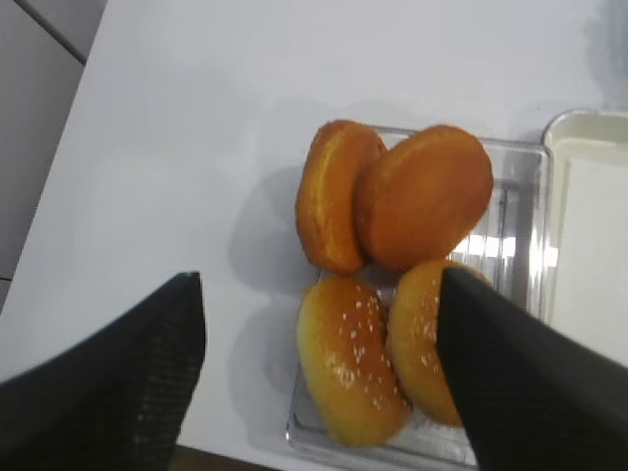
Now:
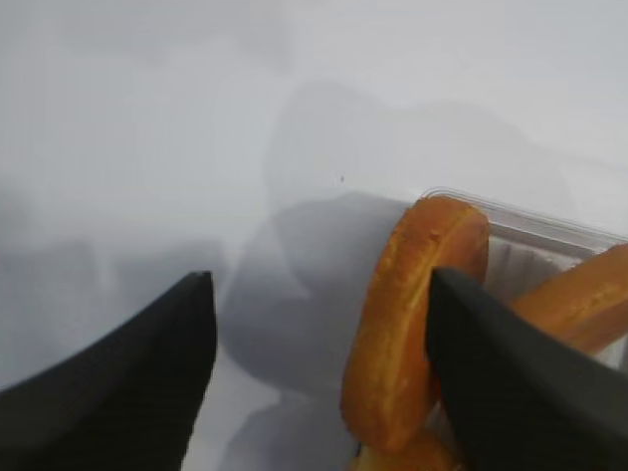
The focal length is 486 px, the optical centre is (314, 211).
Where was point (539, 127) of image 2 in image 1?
[423, 112]
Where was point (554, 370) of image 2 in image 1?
on the gripper
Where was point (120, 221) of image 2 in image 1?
[161, 194]
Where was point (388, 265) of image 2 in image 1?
[316, 142]
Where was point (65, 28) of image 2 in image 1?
[131, 85]
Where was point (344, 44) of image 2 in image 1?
[302, 78]
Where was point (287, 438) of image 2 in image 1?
[275, 328]
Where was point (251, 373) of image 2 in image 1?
[249, 285]
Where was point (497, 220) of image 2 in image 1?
hidden
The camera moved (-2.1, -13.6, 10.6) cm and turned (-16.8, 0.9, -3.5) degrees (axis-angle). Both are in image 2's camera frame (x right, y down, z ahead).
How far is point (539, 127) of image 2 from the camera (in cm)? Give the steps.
In image 1: (423, 112)
Lens distortion: small
Without the rotation = (423, 112) rotated by (16.8, -0.9, 3.5) degrees = (438, -42)
Parallax in y = -42 - 127 = -169 px
Pixels from centre = -42 - 211 = -253 px
Depth = (focal length × move down - pixels from centre × move ahead) / parallax = (486 × (-13.6) - (-253) × 10.6) / (-169) = (-6609.6 - (-2681.8)) / (-169) = -3927.8 / (-169) = 23.2 cm
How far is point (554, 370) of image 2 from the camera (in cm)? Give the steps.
In image 1: it moves with the camera, so can't triangulate
Depth by eye ≈ 7.3 cm
